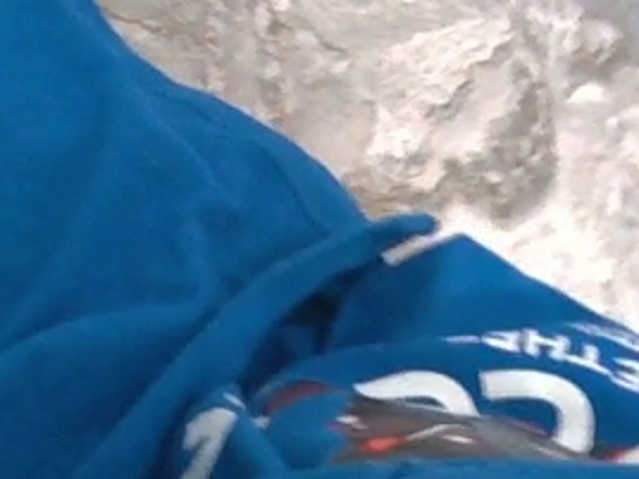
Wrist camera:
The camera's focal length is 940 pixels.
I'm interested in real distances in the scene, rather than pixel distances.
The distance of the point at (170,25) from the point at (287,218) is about 10.1 centimeters.
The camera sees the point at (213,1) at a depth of 37.0 centimeters.
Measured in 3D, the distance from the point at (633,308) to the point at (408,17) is 20.6 centimeters.
